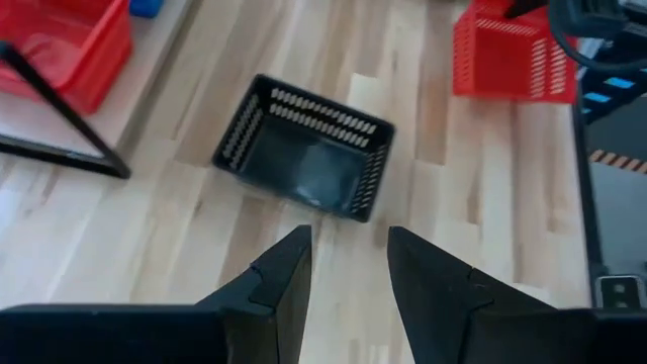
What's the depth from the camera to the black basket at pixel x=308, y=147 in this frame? 38.4 centimeters.
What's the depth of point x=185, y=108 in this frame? 37.7 centimeters.
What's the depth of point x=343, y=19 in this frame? 46.6 centimeters.
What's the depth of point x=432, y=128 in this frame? 42.3 centimeters.
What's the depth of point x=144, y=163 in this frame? 34.7 centimeters.
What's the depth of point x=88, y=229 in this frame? 31.5 centimeters.
